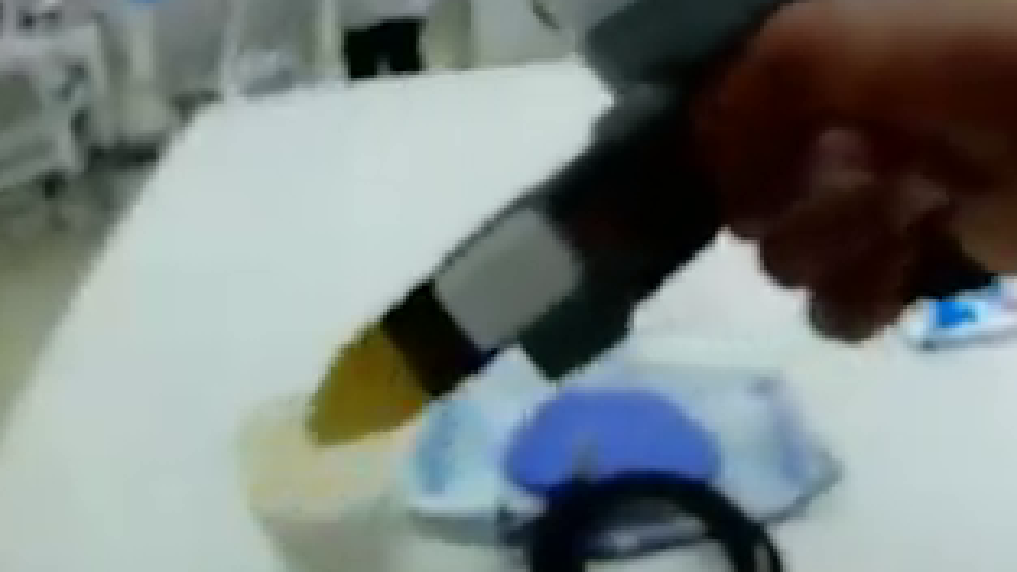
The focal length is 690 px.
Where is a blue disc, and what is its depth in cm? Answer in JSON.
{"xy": [589, 430], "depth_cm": 35.1}
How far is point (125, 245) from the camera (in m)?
0.541
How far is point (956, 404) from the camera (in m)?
0.402
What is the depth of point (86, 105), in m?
2.037
